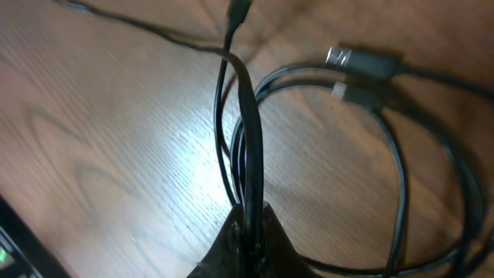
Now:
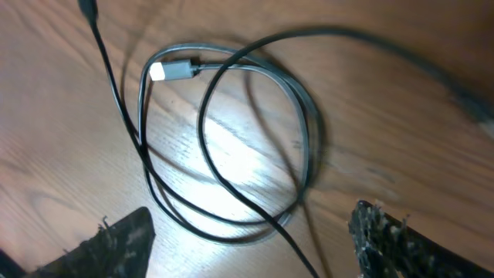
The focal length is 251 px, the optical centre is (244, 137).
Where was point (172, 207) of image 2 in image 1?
hidden
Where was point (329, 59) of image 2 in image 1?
out of view
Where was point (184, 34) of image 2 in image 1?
[381, 31]
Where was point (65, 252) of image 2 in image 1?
[104, 238]
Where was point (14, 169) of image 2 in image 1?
[66, 133]
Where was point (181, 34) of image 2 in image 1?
[376, 30]
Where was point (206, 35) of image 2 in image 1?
[414, 41]
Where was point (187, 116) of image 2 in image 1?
[344, 128]
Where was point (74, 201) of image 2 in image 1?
[138, 187]
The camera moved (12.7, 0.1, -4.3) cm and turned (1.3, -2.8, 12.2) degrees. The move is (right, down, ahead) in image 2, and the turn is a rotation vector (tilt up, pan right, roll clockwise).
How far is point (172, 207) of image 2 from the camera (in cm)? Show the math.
Match in image 1: hidden, so can't triangulate
Depth ≈ 25.1 cm
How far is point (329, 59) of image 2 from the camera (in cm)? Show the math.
Match in image 1: out of view, so can't triangulate
Depth ≈ 16.6 cm
